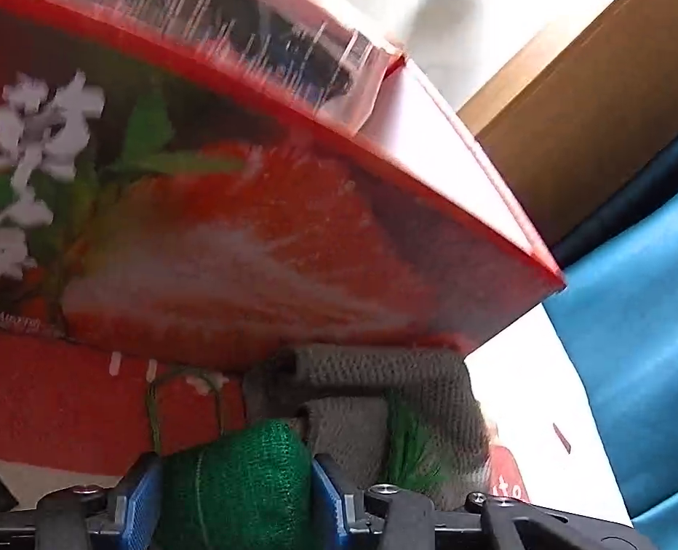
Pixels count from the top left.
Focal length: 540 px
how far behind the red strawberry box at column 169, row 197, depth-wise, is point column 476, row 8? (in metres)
0.614 m
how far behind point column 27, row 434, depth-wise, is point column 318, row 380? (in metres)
0.070 m
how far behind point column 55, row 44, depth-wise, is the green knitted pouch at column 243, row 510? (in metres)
0.022 m
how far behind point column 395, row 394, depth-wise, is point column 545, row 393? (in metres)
0.260 m
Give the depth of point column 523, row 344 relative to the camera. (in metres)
0.563 m
